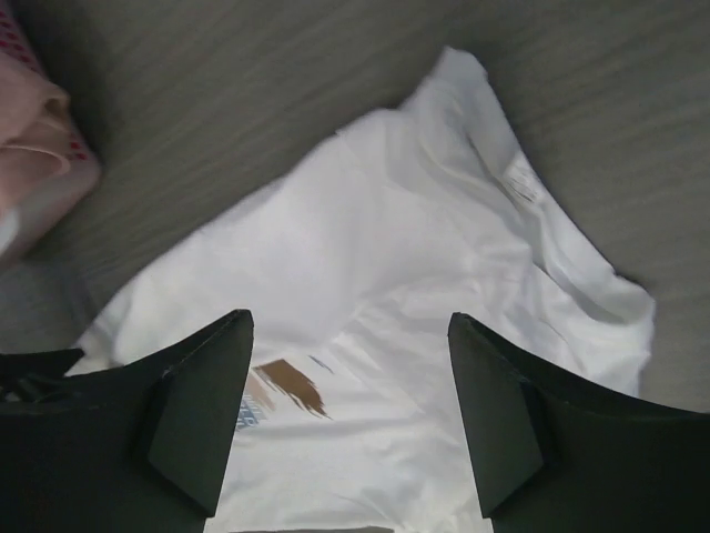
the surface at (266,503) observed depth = 472 mm
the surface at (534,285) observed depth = 261 mm
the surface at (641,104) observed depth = 207 mm
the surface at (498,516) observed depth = 98 mm
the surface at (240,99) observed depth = 311 mm
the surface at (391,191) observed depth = 282 mm
